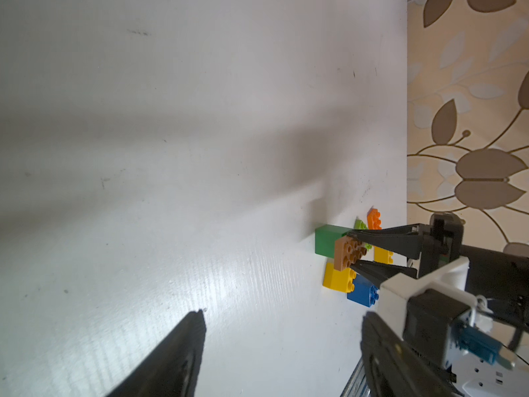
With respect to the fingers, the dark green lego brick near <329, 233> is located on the right.
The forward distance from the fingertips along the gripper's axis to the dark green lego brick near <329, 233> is 16.9 centimeters.
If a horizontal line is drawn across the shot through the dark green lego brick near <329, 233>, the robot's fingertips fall below it.
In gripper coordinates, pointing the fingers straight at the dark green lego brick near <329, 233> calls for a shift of 5.8 centimeters right and 7.7 centimeters down.
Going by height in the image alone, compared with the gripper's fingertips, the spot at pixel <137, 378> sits lower.
